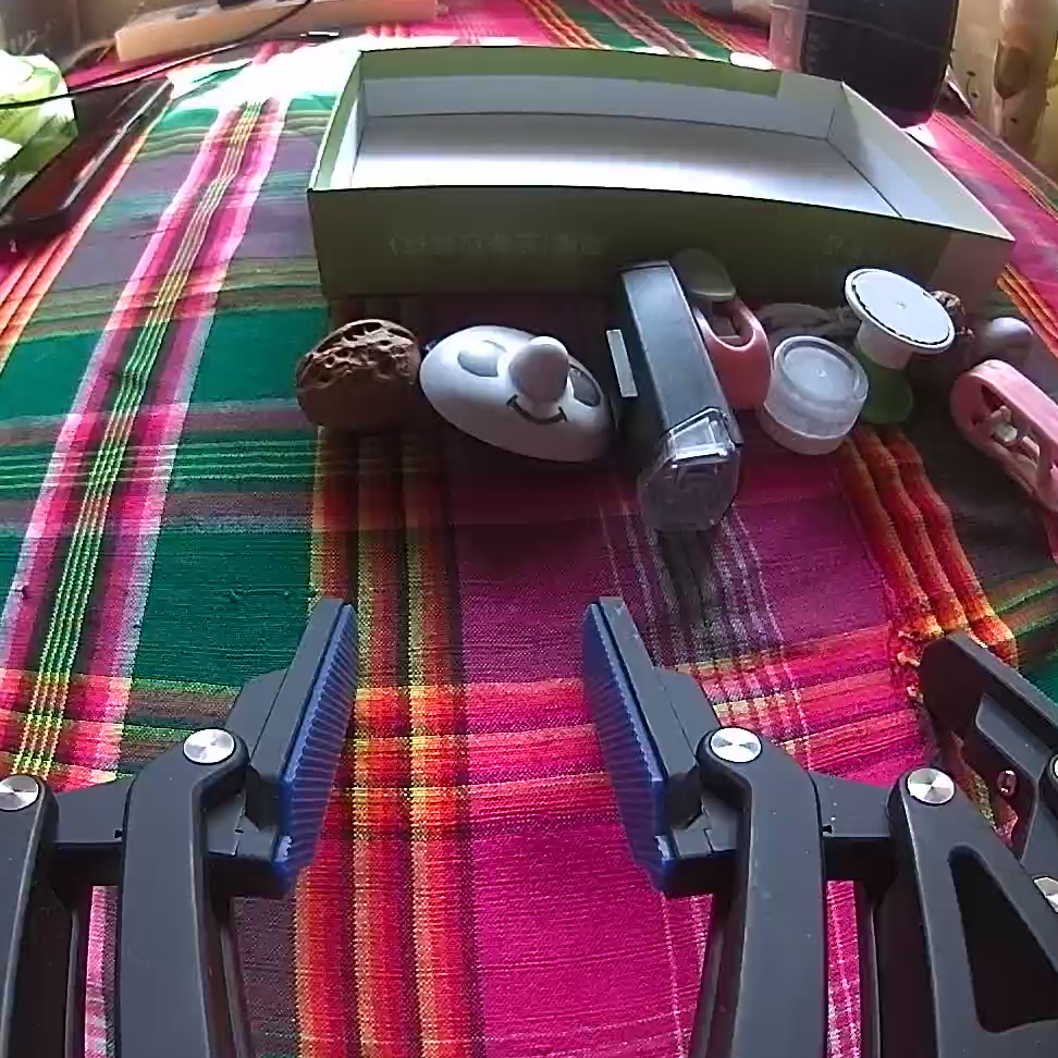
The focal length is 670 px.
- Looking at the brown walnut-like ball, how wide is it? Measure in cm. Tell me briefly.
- Best guess: 2.8 centimetres.
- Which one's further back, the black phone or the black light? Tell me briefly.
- The more distant is the black phone.
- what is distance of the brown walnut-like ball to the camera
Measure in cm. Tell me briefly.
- Looks like 14.3 centimetres.
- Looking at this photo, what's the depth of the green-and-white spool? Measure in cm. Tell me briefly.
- Maybe 14.2 centimetres.
